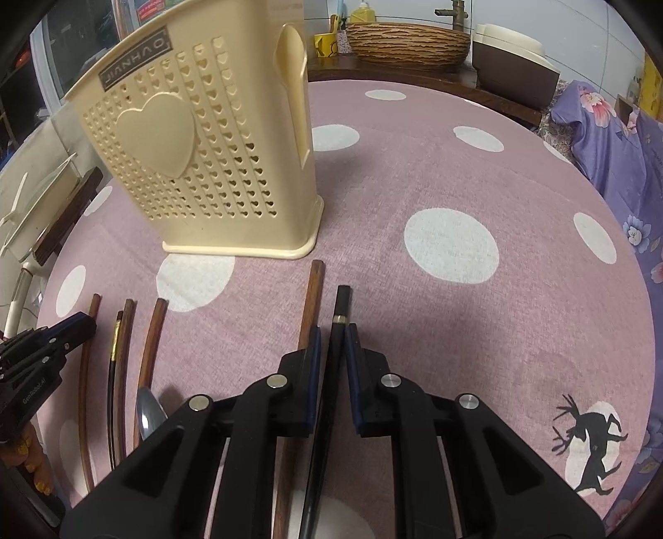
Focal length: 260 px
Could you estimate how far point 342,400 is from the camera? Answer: It's 112 mm away.
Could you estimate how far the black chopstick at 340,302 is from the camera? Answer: It's 139 mm away.
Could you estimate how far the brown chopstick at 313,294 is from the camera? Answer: It's 144 mm away.
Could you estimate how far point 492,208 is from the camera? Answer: It's 179 mm away.
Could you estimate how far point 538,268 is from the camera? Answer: It's 142 mm away.
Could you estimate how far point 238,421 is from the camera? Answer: It's 59 mm away.
